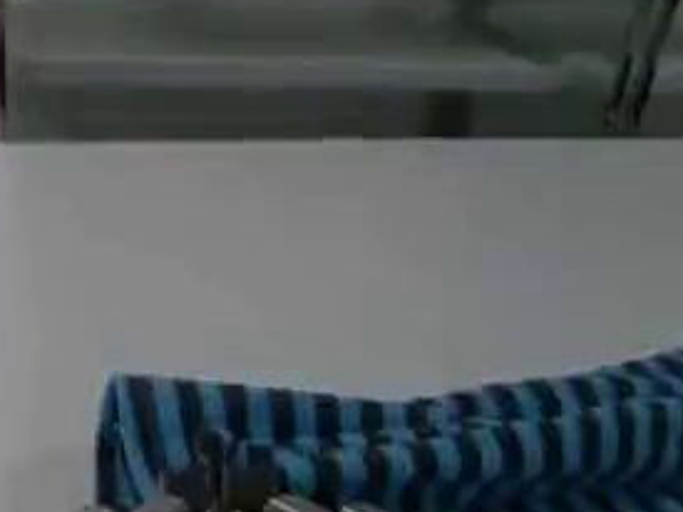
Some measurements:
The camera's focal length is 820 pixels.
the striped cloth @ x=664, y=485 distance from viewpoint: 12.7 in
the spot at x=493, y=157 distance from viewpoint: 27.5 in
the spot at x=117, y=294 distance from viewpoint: 15.4 in
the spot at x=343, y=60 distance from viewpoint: 49.5 in
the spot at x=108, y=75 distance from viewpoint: 43.1 in
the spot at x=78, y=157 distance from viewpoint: 21.7 in
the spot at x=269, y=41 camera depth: 50.6 in
